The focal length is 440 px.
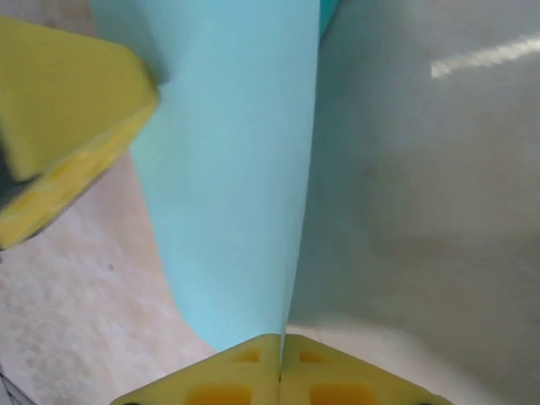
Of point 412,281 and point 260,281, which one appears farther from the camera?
point 260,281

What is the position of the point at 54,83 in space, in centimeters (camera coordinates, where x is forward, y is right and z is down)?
(8.3, -4.1, -2.3)

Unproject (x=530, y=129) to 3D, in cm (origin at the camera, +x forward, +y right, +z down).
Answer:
(6.4, 3.9, -1.1)

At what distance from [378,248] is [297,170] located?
0.02 meters

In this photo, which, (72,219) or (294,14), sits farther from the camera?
(72,219)

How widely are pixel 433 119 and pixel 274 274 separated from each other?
0.187 feet

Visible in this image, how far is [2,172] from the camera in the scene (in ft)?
0.25

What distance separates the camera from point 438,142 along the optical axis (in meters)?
0.07

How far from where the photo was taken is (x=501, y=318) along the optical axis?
7.6cm

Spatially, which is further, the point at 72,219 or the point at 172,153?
the point at 72,219

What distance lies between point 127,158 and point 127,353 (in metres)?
0.11

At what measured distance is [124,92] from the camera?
9.9 cm

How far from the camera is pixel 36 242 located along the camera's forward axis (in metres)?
0.25

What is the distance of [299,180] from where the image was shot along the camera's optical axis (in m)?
0.10

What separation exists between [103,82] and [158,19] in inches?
0.98

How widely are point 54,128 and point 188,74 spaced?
3.6 cm

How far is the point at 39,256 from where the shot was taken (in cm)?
26.2

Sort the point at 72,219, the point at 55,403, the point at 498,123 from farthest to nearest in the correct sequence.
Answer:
the point at 55,403 → the point at 72,219 → the point at 498,123

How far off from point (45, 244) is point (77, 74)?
185mm

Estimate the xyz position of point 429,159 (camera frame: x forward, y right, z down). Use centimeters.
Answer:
(7.6, 2.8, -0.8)

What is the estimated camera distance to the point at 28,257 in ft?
0.92

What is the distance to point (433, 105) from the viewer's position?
7.3 cm

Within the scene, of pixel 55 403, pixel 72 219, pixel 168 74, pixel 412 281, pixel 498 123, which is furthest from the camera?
pixel 55 403
